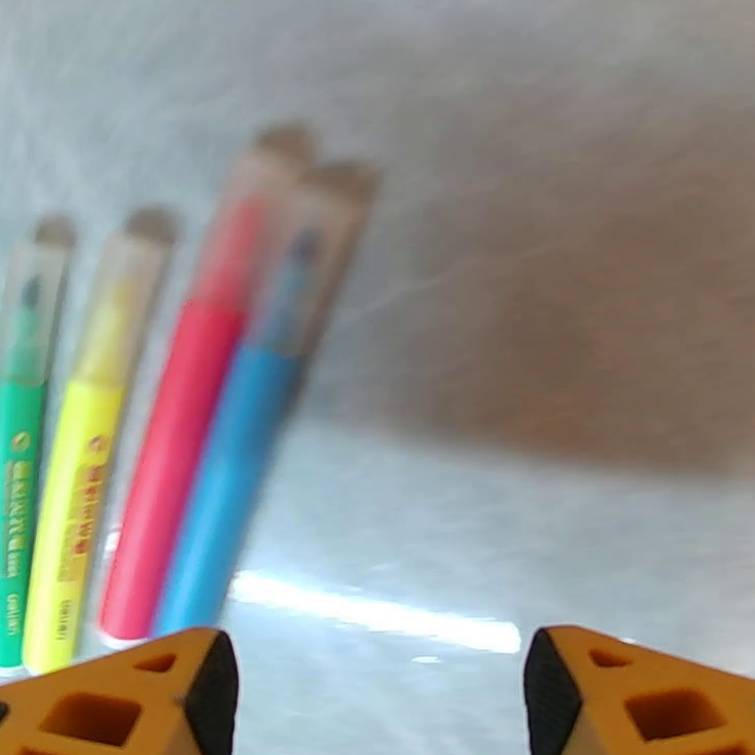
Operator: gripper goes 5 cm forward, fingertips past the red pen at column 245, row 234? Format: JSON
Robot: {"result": false}
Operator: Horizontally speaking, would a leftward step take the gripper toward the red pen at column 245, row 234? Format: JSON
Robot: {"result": true}
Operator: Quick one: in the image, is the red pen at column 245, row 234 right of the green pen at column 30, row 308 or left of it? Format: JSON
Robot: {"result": "right"}
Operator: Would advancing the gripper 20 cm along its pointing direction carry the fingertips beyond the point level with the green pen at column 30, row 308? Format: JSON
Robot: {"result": true}
